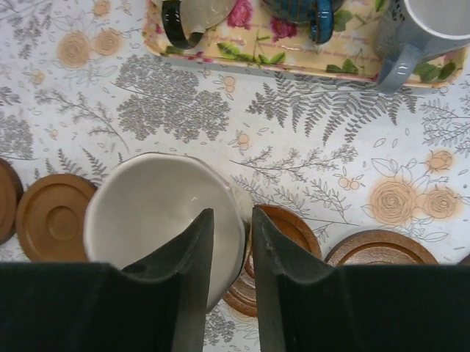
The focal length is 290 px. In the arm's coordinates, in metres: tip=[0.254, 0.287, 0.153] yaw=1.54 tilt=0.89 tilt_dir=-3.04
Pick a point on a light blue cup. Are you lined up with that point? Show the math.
Light blue cup: pixel (418, 29)
Spot straight below the gripper: (257, 200)
Offset right in the picture: about 0.111 m
Offset up in the picture: about 0.115 m
Picture right, in the arm's axes = (cos(yaw), sin(yaw)) = (cos(1.54), sin(1.54)) = (0.031, 1.000)
Picture up, in the arm's axes = (-sin(yaw), cos(yaw)) = (-1.000, 0.031)
Move = offset right * picture right + offset up * picture up = 0.111 * (0.031, 1.000) + 0.115 * (-1.000, 0.031) = (-0.112, 0.115) m
New position = tip + move = (0.254, 0.287) + (-0.112, 0.115) = (0.142, 0.402) m
Distance to move = sqrt((-0.112)^2 + 0.115^2) = 0.161 m
Lined up (within 0.02 m)? 0.161 >= 0.02, so no
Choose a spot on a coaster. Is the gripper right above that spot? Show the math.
Coaster: pixel (374, 247)
Spot straight below the gripper: (257, 200)
Offset right in the picture: about 0.108 m
Offset up in the picture: about -0.042 m
Picture right, in the arm's axes = (cos(yaw), sin(yaw)) = (cos(1.54), sin(1.54)) = (0.031, 1.000)
Picture up, in the arm's axes = (-sin(yaw), cos(yaw)) = (-1.000, 0.031)
Move = offset right * picture right + offset up * picture up = 0.108 * (0.031, 1.000) + (-0.042) * (-1.000, 0.031) = (0.045, 0.107) m
New position = tip + move = (0.254, 0.287) + (0.045, 0.107) = (0.299, 0.394) m
Distance to move = sqrt(0.045^2 + 0.107^2) = 0.116 m
Lined up (within 0.02 m)? 0.116 >= 0.02, so no
